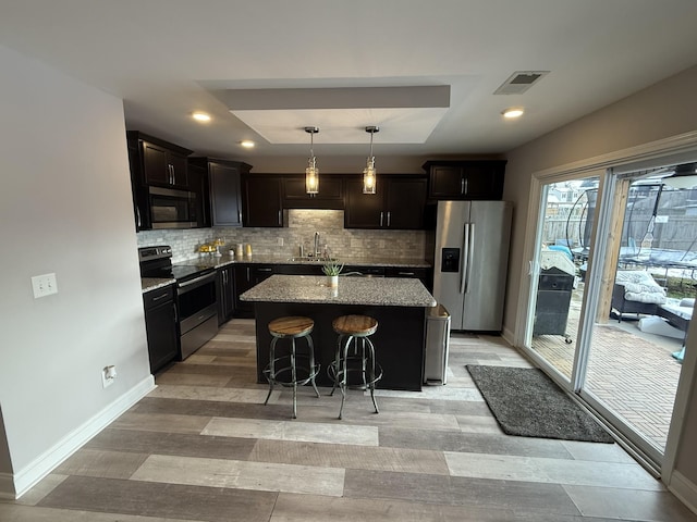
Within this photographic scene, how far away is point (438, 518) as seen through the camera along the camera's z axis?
60.1 inches

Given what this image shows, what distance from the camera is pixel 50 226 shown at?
178 cm

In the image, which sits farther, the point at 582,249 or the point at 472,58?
the point at 582,249

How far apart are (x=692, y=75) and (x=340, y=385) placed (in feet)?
10.1

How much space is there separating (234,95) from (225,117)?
0.66 metres

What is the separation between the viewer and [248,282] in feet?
14.4

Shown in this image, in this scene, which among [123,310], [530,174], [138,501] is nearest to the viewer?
[138,501]

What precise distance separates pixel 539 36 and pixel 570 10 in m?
0.19

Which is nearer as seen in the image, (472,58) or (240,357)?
(472,58)

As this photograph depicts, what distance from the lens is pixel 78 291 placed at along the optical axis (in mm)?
1978

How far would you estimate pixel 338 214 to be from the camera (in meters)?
4.75

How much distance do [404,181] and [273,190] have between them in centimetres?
201

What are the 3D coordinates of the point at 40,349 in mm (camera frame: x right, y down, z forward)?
(-1861, 537, 1753)

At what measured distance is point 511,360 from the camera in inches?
128

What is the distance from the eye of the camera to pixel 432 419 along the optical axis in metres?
2.29

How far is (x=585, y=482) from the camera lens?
5.74ft

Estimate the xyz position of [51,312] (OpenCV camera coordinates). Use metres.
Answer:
(-1.85, 0.32, 1.80)

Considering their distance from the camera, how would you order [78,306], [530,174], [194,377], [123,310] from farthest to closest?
[530,174]
[194,377]
[123,310]
[78,306]

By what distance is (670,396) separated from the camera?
2.26 meters

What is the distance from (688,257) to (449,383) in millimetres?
1940

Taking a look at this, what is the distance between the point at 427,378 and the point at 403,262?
200 cm

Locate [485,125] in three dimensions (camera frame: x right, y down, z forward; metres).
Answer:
(1.36, -1.35, 2.88)

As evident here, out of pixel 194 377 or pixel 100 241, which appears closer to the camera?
pixel 100 241
